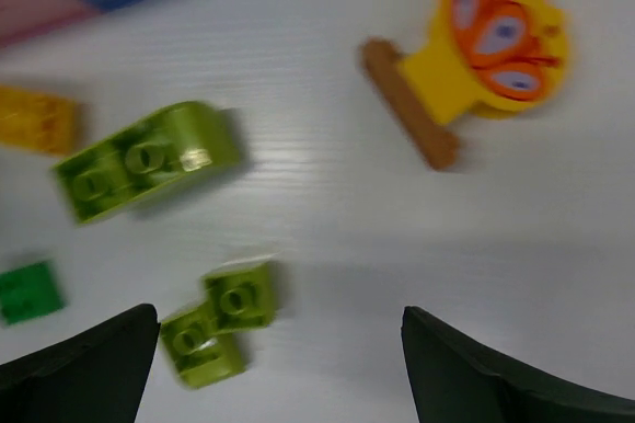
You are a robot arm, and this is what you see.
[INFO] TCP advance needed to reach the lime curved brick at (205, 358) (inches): 1
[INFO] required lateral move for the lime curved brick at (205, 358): left
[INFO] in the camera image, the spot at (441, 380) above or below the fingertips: below
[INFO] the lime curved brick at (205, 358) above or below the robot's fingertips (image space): below
